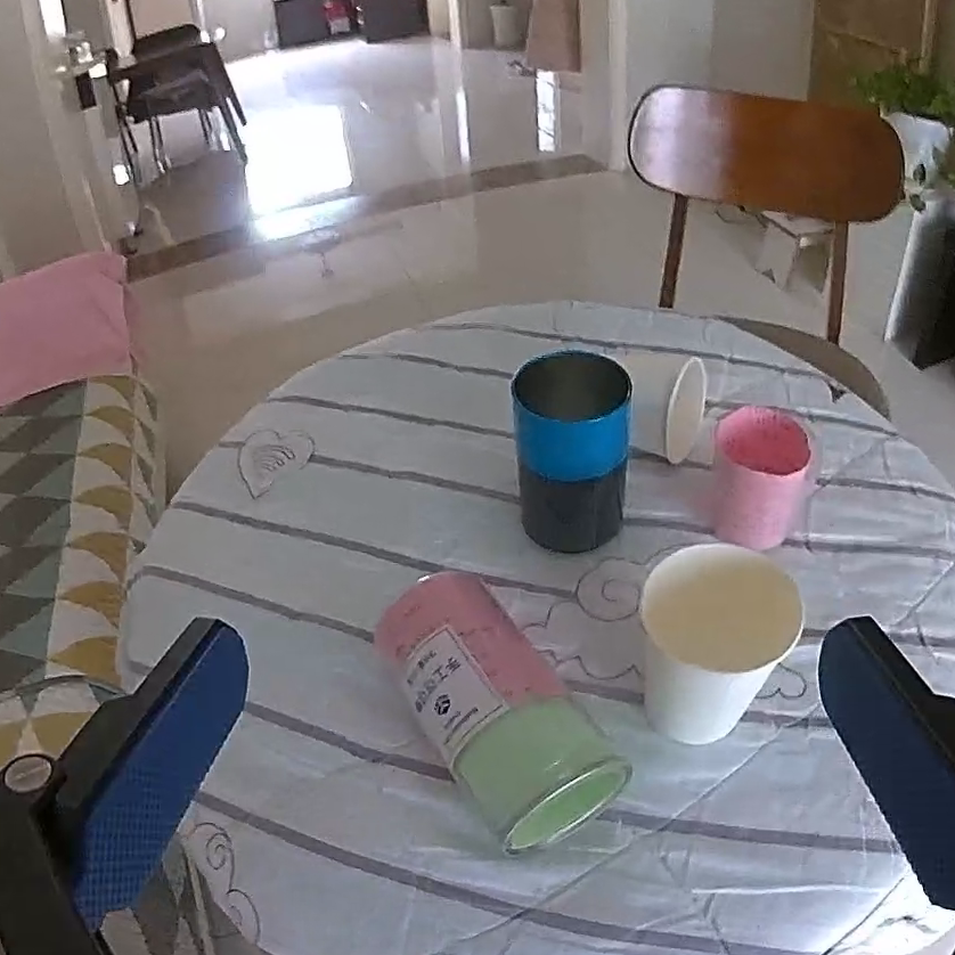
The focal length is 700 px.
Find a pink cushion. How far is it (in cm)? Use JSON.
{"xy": [46, 327], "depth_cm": 113.5}
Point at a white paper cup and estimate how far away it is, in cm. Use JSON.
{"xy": [717, 610], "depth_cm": 27.7}
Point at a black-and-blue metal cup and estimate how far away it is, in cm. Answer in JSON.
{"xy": [572, 399], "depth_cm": 39.5}
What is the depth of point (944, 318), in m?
1.640
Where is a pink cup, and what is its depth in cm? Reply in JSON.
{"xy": [761, 446], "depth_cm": 40.6}
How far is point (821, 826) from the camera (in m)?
0.272
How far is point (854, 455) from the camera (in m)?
0.466
